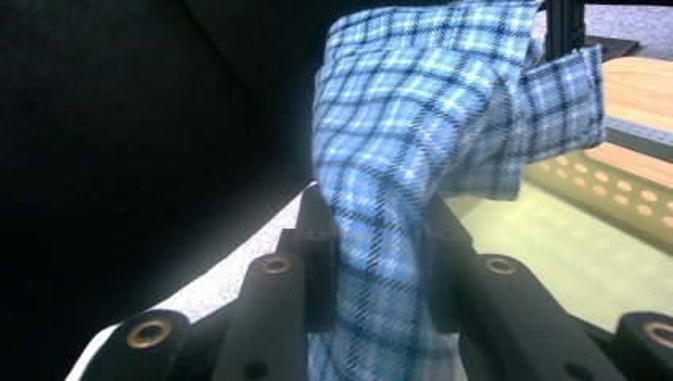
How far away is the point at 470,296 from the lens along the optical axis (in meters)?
0.064

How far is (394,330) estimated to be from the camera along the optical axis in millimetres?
76

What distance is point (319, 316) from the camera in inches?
3.00

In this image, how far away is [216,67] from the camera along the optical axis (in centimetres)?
84.6

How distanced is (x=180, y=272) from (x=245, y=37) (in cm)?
69.4

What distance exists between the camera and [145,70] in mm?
775

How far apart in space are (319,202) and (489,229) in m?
0.260

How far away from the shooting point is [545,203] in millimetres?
298

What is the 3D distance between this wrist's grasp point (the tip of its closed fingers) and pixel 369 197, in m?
0.031

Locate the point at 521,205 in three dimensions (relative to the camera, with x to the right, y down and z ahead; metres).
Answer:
(0.166, 0.014, 0.307)

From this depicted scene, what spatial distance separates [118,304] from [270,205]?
521 millimetres

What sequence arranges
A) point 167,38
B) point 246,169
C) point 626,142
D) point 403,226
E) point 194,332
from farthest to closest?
point 246,169, point 167,38, point 626,142, point 403,226, point 194,332

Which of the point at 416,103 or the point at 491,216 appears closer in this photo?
the point at 416,103

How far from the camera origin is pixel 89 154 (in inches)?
30.94

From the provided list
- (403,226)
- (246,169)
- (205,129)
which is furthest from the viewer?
(246,169)

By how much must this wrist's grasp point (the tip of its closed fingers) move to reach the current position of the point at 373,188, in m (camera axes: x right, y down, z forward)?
(0.000, -0.007, -0.030)

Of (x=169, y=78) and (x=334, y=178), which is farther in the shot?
(x=169, y=78)

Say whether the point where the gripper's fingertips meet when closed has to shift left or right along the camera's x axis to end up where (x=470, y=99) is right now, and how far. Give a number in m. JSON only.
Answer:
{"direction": "right", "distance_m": 0.024}

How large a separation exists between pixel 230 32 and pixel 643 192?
0.847 meters

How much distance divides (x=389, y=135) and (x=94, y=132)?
2.922 feet

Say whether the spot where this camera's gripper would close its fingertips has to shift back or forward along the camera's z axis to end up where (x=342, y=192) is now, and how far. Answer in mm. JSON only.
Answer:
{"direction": "back", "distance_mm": 27}

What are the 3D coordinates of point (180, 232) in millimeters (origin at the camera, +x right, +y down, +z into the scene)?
(-439, 120, 970)

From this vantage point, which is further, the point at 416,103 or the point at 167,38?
the point at 167,38

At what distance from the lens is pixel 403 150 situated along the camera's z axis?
84 millimetres

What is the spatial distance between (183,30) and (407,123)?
859 millimetres

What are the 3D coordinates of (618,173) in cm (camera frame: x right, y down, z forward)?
(19.9, -1.1, 24.1)

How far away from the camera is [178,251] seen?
0.996 metres
